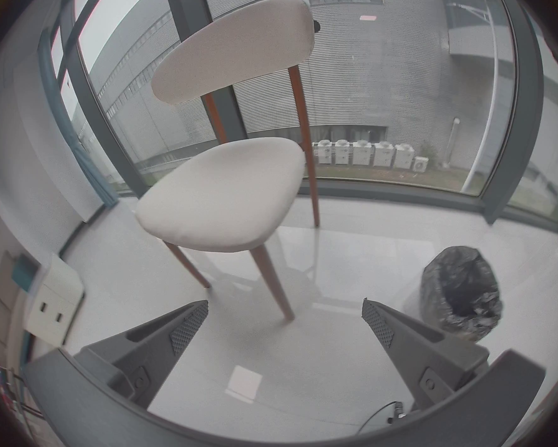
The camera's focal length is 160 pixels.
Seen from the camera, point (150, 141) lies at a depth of 104.1 cm.
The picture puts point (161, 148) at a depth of 106.0 cm.
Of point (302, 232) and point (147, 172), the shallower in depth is point (302, 232).
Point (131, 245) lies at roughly 92.6 cm from the camera.
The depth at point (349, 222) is 71.2 cm.
